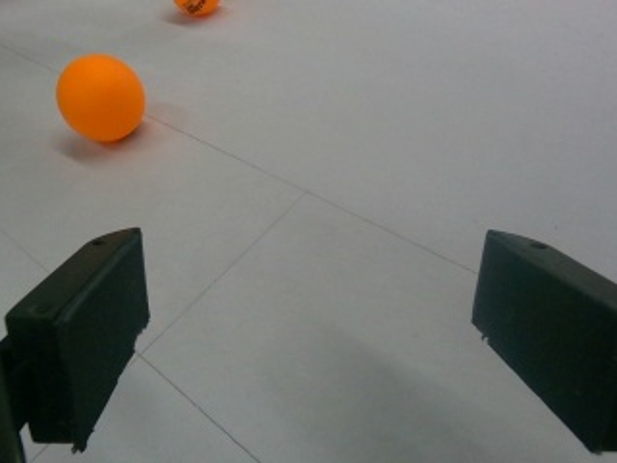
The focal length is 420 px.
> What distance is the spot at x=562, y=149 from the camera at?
0.200m.
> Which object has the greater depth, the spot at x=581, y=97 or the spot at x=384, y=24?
The spot at x=384, y=24.
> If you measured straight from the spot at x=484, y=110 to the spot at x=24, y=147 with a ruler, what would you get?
0.238m.
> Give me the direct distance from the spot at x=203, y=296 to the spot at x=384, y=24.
0.232m.
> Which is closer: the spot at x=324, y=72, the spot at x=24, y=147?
The spot at x=24, y=147.
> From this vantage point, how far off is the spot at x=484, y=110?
0.220m.
